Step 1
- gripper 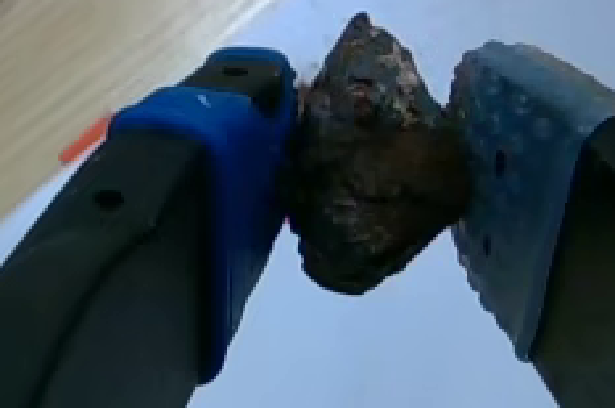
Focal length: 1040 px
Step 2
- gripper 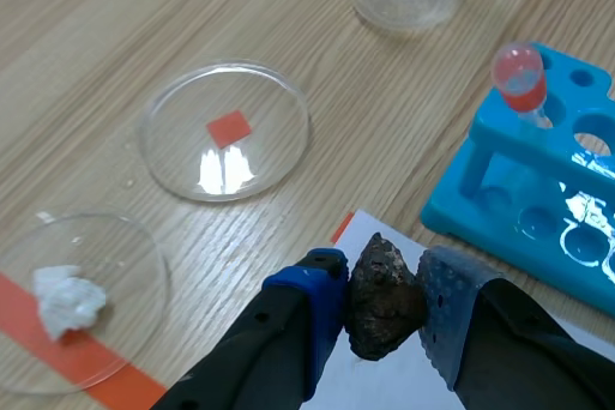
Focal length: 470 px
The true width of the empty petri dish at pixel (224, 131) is 0.093 m.
